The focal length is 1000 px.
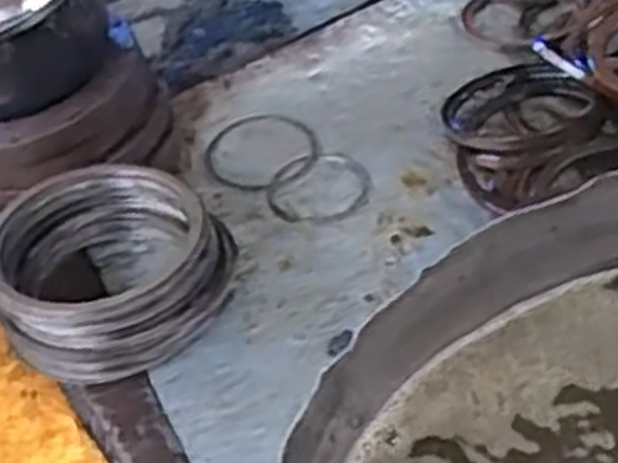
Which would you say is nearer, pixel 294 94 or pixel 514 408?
pixel 514 408

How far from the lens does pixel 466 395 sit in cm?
57.4

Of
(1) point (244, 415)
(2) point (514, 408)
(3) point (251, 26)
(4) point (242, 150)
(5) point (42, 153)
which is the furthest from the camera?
(3) point (251, 26)

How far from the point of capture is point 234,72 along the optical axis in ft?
4.102

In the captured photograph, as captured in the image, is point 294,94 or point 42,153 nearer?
point 42,153

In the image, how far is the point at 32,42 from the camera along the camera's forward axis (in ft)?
3.248

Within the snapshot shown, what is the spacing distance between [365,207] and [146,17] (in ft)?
1.837

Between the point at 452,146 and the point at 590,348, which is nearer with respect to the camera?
the point at 590,348

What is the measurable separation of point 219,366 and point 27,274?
0.231 m

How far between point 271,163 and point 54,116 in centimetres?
25.1

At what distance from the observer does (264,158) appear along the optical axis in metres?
1.161

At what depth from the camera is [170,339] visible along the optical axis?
0.931 m

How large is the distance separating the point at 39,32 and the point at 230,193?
270mm

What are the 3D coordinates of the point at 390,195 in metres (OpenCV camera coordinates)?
(0.090, -0.040, 1.103)

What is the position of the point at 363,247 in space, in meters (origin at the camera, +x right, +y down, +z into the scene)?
(0.057, 0.017, 1.049)

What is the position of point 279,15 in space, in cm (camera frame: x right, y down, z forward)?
(-4.0, -29.1, 133.8)

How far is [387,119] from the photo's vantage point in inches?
46.65

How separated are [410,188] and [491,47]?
291 millimetres

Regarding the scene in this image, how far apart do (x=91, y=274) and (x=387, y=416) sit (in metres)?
0.562

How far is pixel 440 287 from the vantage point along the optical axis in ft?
1.821

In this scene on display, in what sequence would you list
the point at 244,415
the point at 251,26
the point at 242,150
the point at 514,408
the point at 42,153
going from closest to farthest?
the point at 514,408, the point at 244,415, the point at 42,153, the point at 242,150, the point at 251,26

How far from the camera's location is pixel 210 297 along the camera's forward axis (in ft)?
3.077

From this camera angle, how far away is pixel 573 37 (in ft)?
3.953
